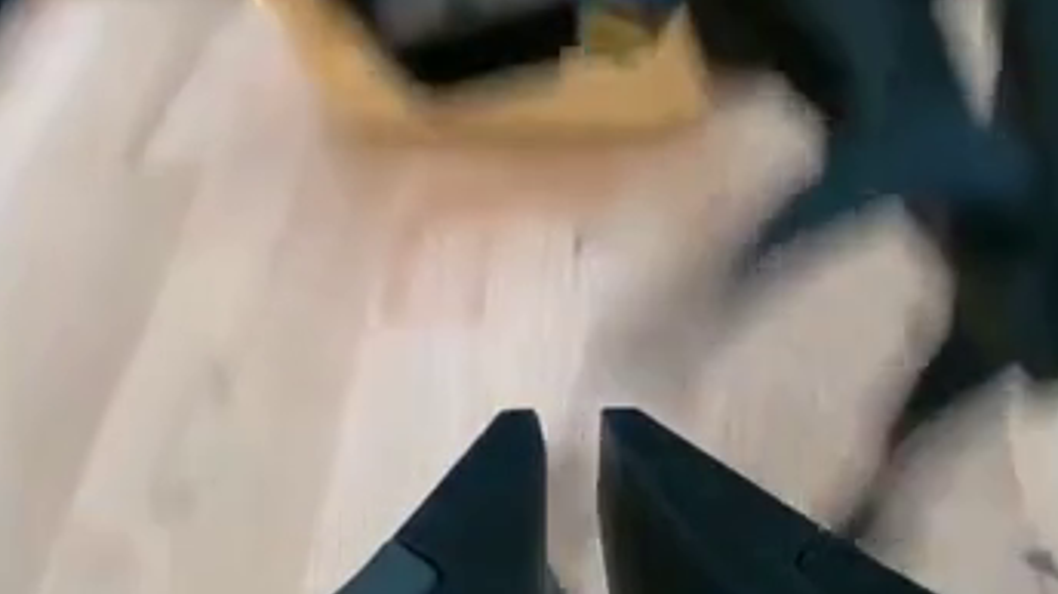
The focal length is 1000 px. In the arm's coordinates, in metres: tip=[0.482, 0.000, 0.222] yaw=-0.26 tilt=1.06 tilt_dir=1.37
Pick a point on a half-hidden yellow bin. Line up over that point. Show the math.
Half-hidden yellow bin: pixel (622, 90)
Going straight down, the gripper lands: below the picture
Gap right in the picture ~ 0.035 m
Gap up in the picture ~ 0.267 m
Picture right, in the arm's axes = (cos(yaw), sin(yaw)) = (cos(-0.26), sin(-0.26)) = (0.966, -0.257)
Picture up, in the arm's axes = (-sin(yaw), cos(yaw)) = (0.257, 0.966)
Move = gap right * picture right + gap up * picture up = 0.035 * (0.966, -0.257) + 0.267 * (0.257, 0.966) = (0.102, 0.249) m
Target = tip + move = (0.482, 0.000) + (0.102, 0.249) = (0.584, 0.249) m
Distance to move = sqrt(0.102**2 + 0.249**2) = 0.269 m
Lined up before the move (within 0.02 m)? 0.269 >= 0.02, so no
